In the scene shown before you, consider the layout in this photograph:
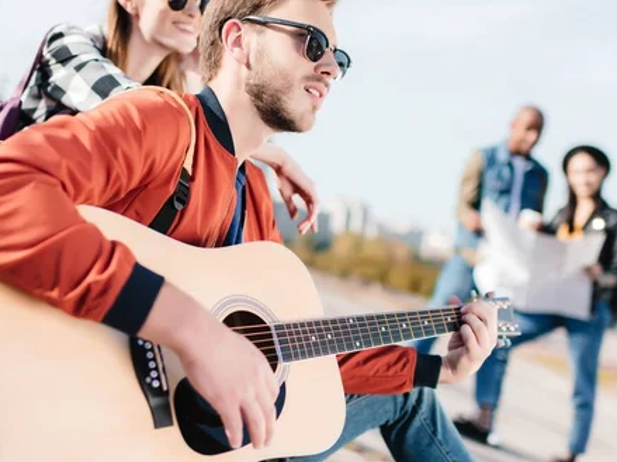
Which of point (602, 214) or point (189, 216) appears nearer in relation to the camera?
point (189, 216)

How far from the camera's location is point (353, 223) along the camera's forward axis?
233 ft

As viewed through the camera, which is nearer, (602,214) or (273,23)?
(273,23)

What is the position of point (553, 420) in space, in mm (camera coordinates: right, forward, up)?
(2414, 6769, -1873)

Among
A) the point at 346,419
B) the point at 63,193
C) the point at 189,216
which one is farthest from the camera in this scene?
the point at 346,419

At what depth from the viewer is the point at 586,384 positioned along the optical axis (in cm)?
441

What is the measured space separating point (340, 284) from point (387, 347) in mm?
19221

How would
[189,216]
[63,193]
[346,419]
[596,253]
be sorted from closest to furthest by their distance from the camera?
[63,193]
[189,216]
[346,419]
[596,253]

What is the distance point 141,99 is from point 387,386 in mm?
1150

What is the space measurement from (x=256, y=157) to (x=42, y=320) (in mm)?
1335

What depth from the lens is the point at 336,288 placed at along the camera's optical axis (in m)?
19.2

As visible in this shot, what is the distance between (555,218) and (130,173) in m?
3.88

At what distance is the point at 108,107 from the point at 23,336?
51 cm

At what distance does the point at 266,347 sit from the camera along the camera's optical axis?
169 cm

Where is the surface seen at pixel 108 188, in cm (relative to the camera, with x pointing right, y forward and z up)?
(-42, 142, 9)

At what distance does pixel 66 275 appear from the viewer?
1189mm

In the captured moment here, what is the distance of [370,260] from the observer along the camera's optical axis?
28855 mm

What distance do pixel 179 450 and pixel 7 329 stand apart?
1.51 feet

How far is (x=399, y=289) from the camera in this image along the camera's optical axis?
76.9 feet

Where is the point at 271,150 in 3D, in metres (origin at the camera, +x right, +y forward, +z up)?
(-0.14, 2.50, 0.30)

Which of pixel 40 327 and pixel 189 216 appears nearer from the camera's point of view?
pixel 40 327

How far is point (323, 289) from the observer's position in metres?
16.4

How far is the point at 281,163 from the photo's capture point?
2.50 m
